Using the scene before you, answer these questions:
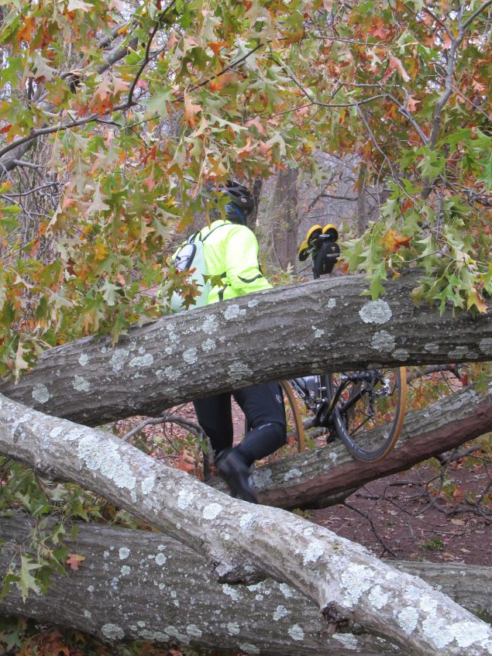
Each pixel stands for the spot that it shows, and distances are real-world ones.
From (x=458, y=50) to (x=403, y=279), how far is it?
80.8 inches

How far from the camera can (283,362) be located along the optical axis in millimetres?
3571

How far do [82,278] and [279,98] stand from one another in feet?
4.25

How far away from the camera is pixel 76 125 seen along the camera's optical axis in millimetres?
3872

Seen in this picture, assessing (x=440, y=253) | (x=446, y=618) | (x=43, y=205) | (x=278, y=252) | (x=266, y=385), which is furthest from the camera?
(x=278, y=252)

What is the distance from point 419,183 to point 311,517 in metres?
2.78

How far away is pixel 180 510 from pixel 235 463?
177cm

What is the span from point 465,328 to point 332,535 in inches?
55.4

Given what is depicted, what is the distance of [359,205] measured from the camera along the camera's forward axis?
9.69 m

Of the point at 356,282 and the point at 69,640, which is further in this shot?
the point at 69,640

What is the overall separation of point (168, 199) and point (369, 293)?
112cm

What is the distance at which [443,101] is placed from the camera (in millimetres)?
3830

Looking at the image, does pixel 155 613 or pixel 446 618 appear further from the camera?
pixel 155 613

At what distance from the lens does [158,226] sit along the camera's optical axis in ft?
12.4

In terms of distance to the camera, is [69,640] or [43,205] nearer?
[69,640]

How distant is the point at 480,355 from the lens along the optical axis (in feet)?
10.9

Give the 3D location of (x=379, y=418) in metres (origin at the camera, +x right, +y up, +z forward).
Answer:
(1.05, -0.71, 6.22)

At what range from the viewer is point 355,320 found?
3446 mm

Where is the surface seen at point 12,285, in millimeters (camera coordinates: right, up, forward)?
(-1114, 204, 3774)

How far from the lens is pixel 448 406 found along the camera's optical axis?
5.19m

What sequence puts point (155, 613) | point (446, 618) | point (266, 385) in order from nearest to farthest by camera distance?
point (446, 618), point (155, 613), point (266, 385)

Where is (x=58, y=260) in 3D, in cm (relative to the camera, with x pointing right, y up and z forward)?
(-91, 33, 382)

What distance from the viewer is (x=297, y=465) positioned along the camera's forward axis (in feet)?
16.3
